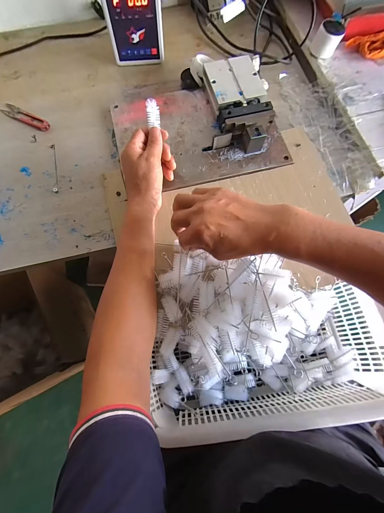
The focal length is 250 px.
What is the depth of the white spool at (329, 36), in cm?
51.7
